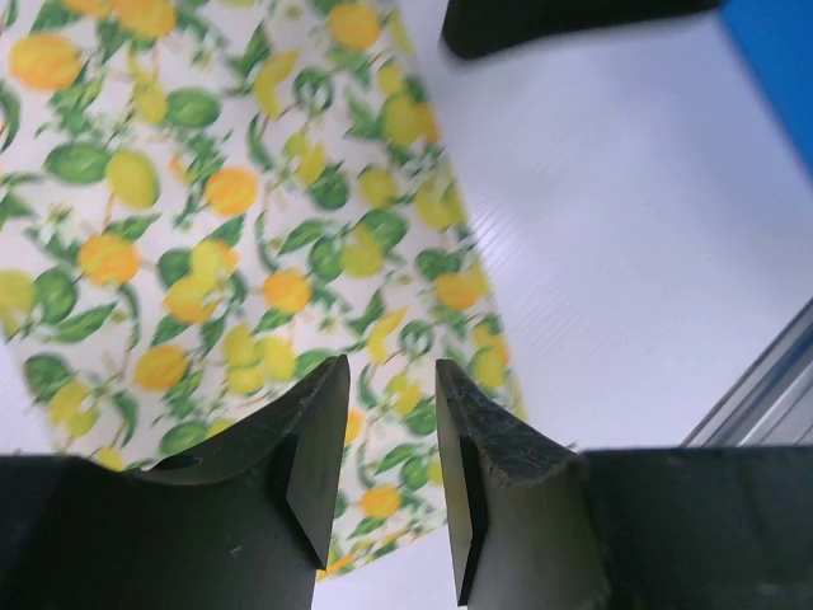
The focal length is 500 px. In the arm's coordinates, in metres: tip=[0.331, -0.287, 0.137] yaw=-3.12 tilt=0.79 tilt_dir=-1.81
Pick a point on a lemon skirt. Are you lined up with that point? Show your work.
Lemon skirt: pixel (233, 210)
Going straight down, the gripper lands at: (343, 315)
Error right in the picture ≈ -0.053 m
Error up in the picture ≈ 0.054 m
Picture right, in the arm's axes = (cos(yaw), sin(yaw)) = (cos(-3.12), sin(-3.12)) = (-1.000, -0.022)
Picture up, in the arm's axes = (-sin(yaw), cos(yaw)) = (0.022, -1.000)
Move = error right × picture right + error up × picture up = -0.053 × (-1.000, -0.022) + 0.054 × (0.022, -1.000) = (0.054, -0.053) m
Goal = tip + move = (0.331, -0.287) + (0.054, -0.053) = (0.385, -0.340) m
Distance to move = √(0.054² + (-0.053)²) = 0.076 m
Lined up (within 0.02 m)? 0.076 ≥ 0.02, so no
